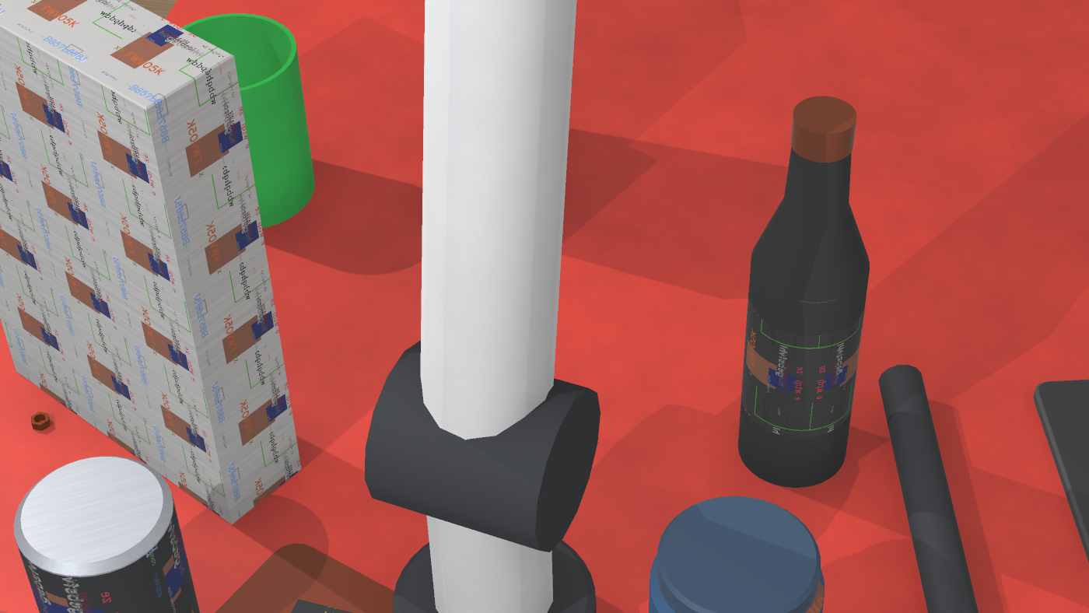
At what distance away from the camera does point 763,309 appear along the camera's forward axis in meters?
0.949

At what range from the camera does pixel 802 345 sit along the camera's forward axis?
0.950 meters

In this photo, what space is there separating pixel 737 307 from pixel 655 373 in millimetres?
75

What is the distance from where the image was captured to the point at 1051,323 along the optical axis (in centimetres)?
111.4

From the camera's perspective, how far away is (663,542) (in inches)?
33.26

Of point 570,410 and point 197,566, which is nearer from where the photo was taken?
point 570,410

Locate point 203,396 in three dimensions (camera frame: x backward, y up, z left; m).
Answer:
(-0.945, -0.045, 0.172)

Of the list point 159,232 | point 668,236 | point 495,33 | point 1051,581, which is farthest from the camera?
point 668,236

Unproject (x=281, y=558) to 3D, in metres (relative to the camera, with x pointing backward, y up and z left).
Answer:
(-0.993, -0.134, 0.140)

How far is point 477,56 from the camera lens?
0.716m

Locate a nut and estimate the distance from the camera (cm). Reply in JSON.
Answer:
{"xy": [40, 418], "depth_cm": 107.1}

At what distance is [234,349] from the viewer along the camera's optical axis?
3.103 ft

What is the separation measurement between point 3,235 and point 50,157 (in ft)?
0.357

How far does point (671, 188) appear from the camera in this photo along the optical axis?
3.983 feet

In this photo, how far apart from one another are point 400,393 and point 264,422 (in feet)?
0.602

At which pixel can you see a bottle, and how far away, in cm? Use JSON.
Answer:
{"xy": [805, 310], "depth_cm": 93.3}

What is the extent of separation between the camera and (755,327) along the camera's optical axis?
37.95 inches

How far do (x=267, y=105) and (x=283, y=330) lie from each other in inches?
5.41

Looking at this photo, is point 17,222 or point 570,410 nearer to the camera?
point 570,410
